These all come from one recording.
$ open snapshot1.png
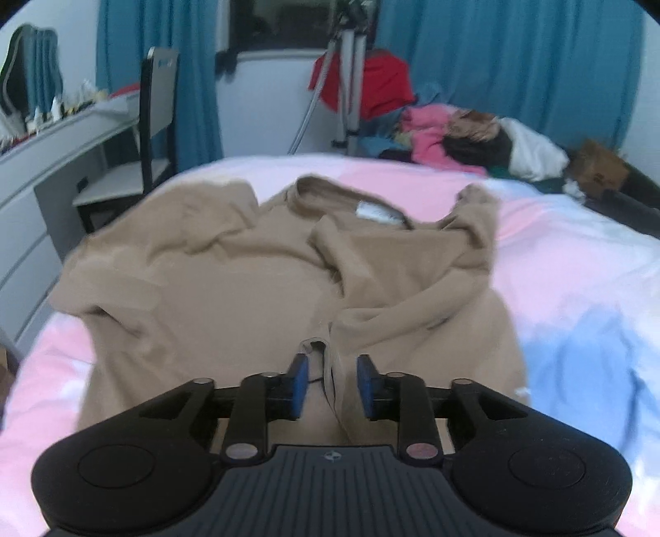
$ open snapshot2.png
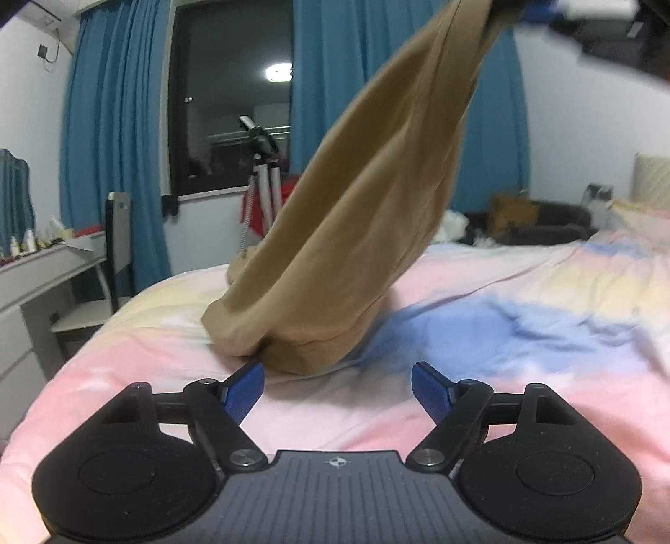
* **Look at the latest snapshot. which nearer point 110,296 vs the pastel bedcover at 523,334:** the pastel bedcover at 523,334
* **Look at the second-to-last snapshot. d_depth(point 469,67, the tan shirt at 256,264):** 79.5 centimetres
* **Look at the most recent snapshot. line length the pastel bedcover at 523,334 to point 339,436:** 26.2 centimetres
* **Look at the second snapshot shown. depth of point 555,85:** 121.7 centimetres
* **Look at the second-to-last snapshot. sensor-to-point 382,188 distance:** 39.9 centimetres
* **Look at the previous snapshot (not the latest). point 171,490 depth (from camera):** 4.6 centimetres
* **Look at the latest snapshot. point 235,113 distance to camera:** 157.3 centimetres
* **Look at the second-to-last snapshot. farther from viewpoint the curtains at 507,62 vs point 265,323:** the curtains at 507,62
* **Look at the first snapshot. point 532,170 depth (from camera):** 87.8 centimetres
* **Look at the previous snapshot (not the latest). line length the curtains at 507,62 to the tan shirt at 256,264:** 157.4 centimetres
